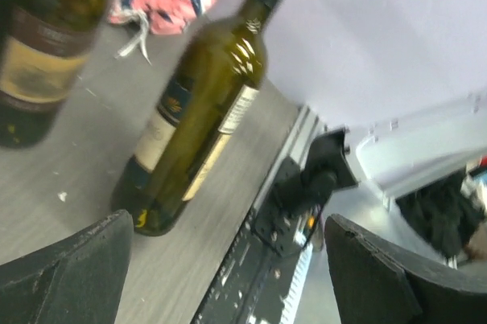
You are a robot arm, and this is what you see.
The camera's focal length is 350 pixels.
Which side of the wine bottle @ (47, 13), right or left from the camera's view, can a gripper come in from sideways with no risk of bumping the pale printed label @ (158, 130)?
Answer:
left
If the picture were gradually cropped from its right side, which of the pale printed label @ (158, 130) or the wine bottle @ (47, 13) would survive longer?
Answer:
the wine bottle
